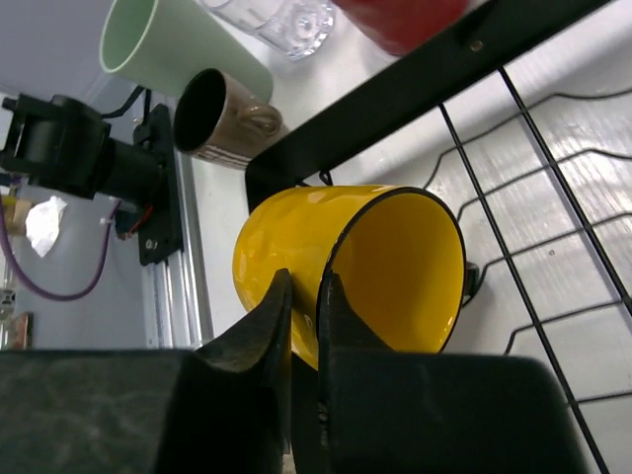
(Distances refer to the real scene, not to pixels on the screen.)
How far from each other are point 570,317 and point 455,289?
0.224 ft

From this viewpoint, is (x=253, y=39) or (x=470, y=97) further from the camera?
(x=253, y=39)

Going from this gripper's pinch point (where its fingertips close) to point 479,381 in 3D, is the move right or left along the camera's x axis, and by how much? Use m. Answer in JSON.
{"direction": "right", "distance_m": 0.018}

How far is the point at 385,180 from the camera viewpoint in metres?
0.279

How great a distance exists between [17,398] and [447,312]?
0.572 feet

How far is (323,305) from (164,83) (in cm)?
26.9

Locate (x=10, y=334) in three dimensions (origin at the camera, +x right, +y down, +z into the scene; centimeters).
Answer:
(-56.5, 18.0, 69.0)

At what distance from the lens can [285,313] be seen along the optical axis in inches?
4.09

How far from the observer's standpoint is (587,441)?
18.3cm

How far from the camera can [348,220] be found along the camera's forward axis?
139mm

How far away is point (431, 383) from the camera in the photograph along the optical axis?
1.24 inches

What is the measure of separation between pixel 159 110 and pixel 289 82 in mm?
215

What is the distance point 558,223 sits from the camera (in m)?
0.208

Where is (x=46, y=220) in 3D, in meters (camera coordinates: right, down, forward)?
(-0.474, -0.024, 0.655)

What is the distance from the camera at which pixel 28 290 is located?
685mm

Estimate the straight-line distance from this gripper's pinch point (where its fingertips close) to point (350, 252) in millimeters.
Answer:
42

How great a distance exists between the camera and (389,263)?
0.188 metres

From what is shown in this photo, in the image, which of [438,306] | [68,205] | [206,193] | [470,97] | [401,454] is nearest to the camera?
[401,454]

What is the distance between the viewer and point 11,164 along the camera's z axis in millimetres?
328

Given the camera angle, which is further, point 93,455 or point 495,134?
point 495,134

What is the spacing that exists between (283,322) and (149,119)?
482 millimetres

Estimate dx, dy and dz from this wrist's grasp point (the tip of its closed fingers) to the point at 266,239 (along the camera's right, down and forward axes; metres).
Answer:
(-0.020, -0.016, 0.018)

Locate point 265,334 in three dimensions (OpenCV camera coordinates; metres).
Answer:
(-0.013, 0.022, 0.087)

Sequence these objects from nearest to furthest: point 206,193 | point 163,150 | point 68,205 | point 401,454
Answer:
point 401,454
point 206,193
point 163,150
point 68,205

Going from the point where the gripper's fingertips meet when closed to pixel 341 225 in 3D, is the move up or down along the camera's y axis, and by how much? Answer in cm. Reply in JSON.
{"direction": "up", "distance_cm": 2.2}

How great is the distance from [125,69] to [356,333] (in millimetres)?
289

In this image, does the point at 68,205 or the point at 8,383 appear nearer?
the point at 8,383
